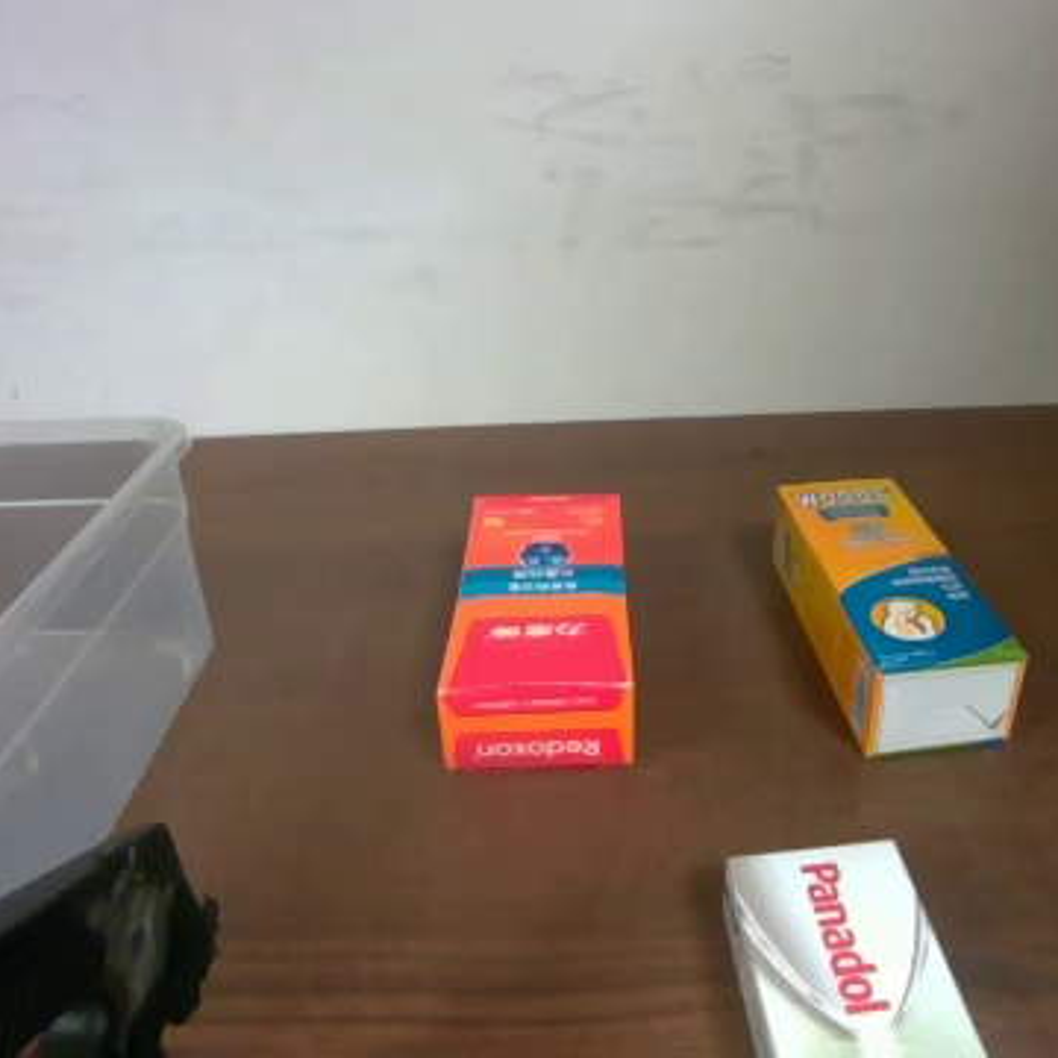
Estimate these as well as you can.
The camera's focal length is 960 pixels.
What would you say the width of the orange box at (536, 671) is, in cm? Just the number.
6.6
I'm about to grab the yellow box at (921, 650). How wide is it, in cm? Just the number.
6.7
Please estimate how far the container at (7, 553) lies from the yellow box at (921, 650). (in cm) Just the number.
36.9
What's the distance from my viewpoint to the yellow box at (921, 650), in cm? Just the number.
33.9
